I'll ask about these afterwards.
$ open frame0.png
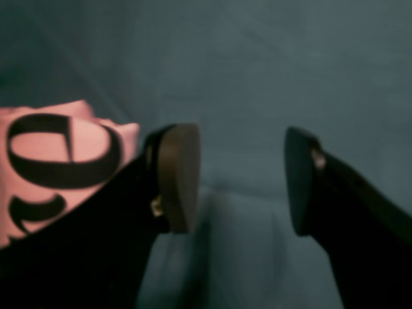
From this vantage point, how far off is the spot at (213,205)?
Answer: Roughly 184 millimeters.
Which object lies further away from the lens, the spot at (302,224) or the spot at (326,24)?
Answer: The spot at (326,24).
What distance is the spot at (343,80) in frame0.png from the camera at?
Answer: Roughly 162 millimeters.
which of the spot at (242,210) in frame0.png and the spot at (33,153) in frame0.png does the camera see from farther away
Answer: The spot at (242,210) in frame0.png.
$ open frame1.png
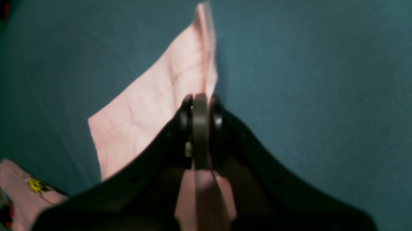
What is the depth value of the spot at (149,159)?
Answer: Roughly 69 millimeters.
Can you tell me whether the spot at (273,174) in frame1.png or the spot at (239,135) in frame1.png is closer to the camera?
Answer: The spot at (273,174) in frame1.png.
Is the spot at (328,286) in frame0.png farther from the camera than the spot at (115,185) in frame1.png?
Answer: Yes.
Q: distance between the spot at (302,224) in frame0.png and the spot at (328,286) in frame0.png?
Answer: Roughly 92 millimeters.
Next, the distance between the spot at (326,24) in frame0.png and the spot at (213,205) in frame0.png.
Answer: Roughly 154 millimeters.
